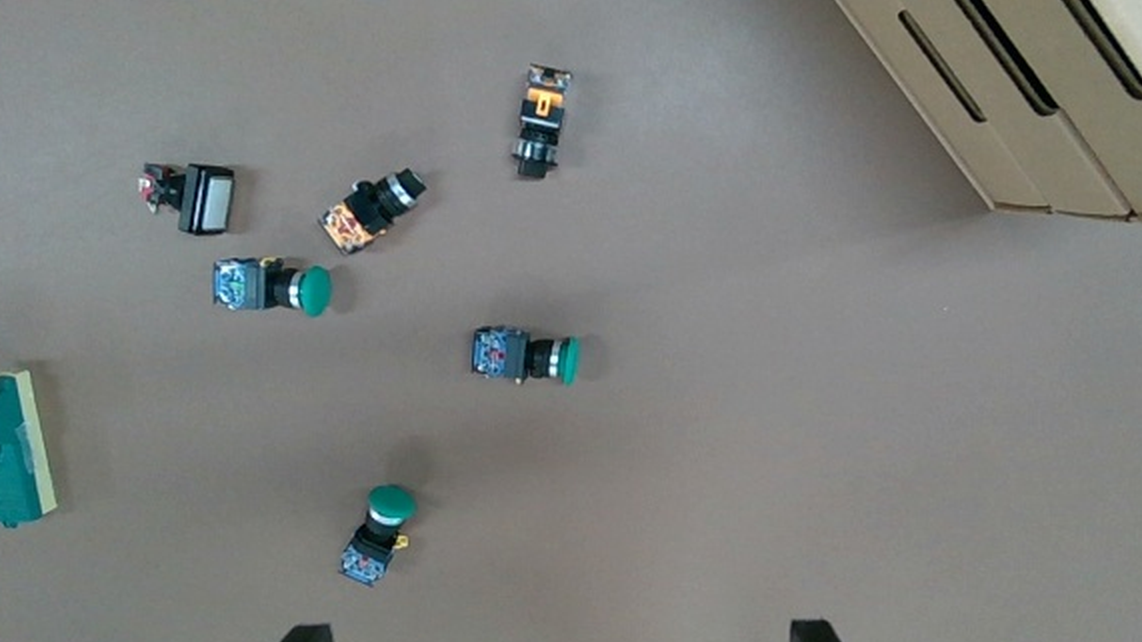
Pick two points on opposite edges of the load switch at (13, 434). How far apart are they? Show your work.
Actual span ≈ 12.5 cm
Opposite edges: (13, 527), (14, 373)
Span in the image = √((14 - 13)² + (527 - 373)²) = 154 px
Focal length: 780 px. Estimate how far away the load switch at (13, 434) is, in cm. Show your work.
Depth = focal length · actual span / span in the image = 780 · 12.5 / 154 = 63.3 cm
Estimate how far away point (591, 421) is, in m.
0.63
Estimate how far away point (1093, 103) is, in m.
0.37
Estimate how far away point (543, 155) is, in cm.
55.3
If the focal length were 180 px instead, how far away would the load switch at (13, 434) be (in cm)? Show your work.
Depth = focal length · actual span / span in the image = 180 · 12.5 / 154 = 14.6 cm
